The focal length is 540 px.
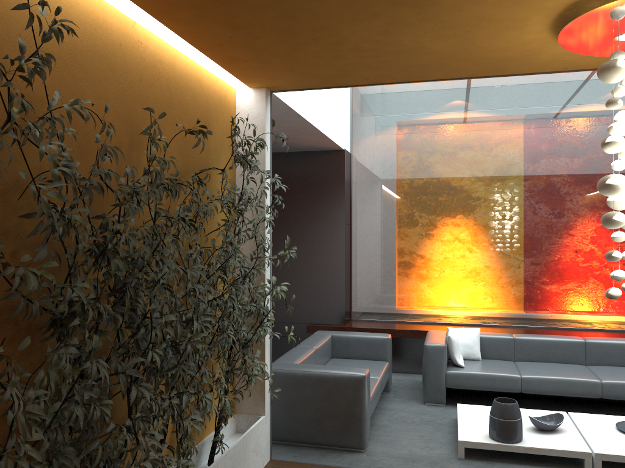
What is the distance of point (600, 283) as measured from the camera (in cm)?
700

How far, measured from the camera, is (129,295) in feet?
7.56

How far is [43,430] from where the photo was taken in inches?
70.8

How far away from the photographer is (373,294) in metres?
7.74

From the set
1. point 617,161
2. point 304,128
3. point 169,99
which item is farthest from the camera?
point 304,128

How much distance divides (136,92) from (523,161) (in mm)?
5710

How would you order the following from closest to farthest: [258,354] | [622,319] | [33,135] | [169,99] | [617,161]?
[33,135] → [617,161] → [169,99] → [258,354] → [622,319]

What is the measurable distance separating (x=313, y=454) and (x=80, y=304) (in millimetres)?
3095

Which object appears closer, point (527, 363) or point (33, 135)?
point (33, 135)

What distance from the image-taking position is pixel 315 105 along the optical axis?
19.2 feet

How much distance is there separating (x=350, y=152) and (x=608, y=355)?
4137 millimetres

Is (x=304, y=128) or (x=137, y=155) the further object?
(x=304, y=128)

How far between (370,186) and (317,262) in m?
1.36

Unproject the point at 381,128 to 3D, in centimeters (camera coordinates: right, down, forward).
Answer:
(99, -150, 772)

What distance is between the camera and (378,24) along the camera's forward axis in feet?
9.83

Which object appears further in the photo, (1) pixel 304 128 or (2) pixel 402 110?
(2) pixel 402 110

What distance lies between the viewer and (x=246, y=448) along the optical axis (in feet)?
12.7

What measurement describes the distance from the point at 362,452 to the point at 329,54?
320 cm

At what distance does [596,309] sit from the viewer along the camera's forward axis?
23.0 ft

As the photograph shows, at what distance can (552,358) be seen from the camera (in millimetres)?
6130

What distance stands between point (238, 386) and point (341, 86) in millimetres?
2514

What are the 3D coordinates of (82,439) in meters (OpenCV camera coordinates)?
(-0.97, 0.87, 2.29)

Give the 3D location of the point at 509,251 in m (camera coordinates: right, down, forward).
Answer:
(2.65, 0.24, 7.28)
